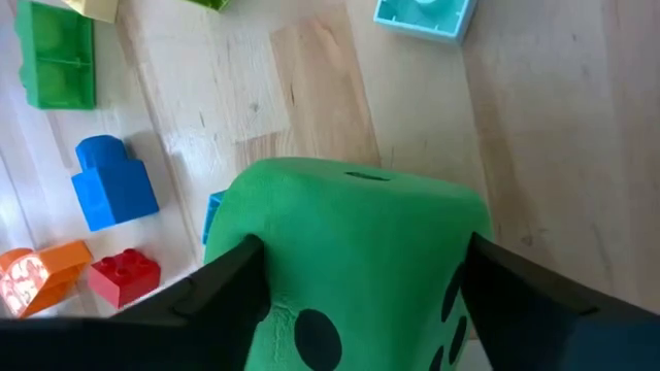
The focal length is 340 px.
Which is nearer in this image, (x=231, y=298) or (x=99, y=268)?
(x=231, y=298)

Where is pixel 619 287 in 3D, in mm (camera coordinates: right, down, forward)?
(107, 37, 123)

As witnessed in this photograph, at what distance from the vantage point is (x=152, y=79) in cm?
18.9

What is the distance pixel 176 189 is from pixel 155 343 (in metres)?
0.17

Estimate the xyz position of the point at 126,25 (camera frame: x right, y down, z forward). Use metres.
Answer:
(-0.117, -0.093, 0.187)

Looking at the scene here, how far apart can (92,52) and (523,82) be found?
0.24 meters

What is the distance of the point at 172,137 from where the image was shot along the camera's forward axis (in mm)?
193

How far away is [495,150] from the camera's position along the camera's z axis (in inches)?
5.07

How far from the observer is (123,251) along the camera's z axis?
0.756 ft

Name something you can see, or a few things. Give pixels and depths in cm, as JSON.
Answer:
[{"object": "green dotted die", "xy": [351, 258], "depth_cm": 7.5}]

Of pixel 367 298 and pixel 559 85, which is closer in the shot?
pixel 367 298

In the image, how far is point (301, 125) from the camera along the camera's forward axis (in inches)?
6.25

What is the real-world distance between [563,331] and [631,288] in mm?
91

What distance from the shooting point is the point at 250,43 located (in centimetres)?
15.9

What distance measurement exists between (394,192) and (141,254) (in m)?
0.22

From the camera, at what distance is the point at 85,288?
0.27 meters

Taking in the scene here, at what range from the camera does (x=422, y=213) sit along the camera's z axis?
7.7 cm

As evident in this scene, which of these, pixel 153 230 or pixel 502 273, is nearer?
pixel 502 273
